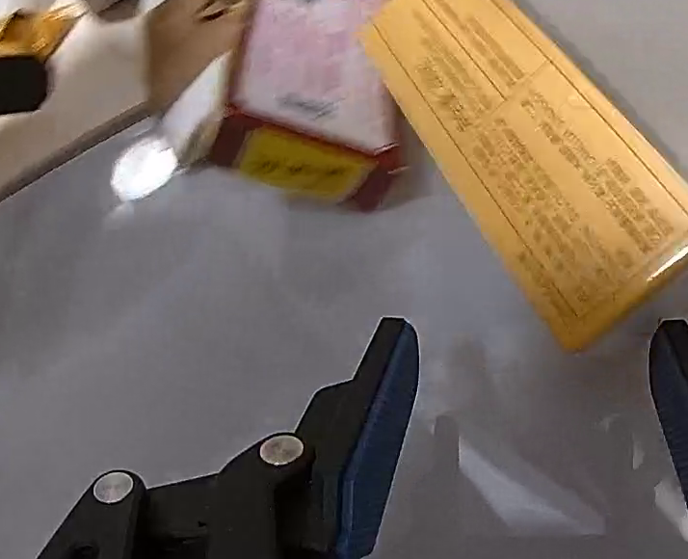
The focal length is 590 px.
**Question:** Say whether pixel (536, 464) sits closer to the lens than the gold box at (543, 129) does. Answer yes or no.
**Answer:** No

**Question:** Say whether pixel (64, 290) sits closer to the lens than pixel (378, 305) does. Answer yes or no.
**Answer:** No

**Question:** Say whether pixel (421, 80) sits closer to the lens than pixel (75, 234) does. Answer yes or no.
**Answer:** Yes

